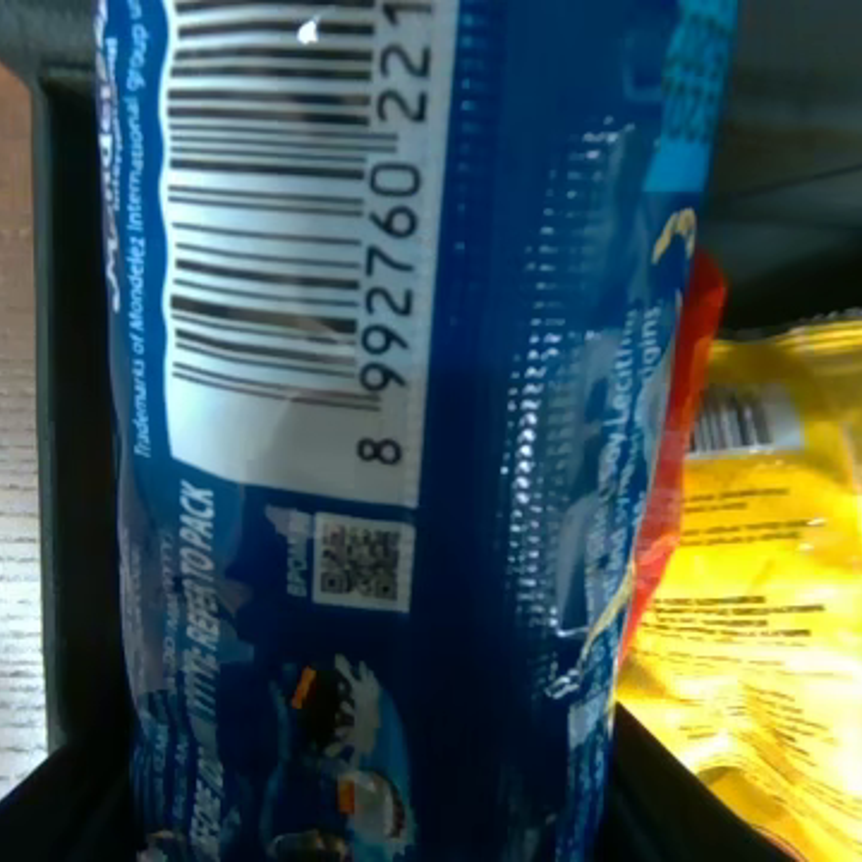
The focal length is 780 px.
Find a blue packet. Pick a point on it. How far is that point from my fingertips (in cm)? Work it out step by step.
Where the fingertips would meet: pixel (353, 707), depth ≈ 9.5 cm
Blue packet: pixel (405, 168), depth ≈ 4.9 cm
Ahead = object depth - fingertip depth = 4.9 - 9.5 = -4.6 cm
Right of the fingertips ≈ 0.4 cm
Down from the fingertips ≈ -5.0 cm
Straight-line distance = sqrt(ahead^2 + right^2 + down^2) = sqrt((-4.6)^2 + 0.4^2 + (-5.0)^2) = 6.8 cm
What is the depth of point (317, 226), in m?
0.050
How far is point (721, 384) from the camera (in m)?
0.156
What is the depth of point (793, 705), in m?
0.148
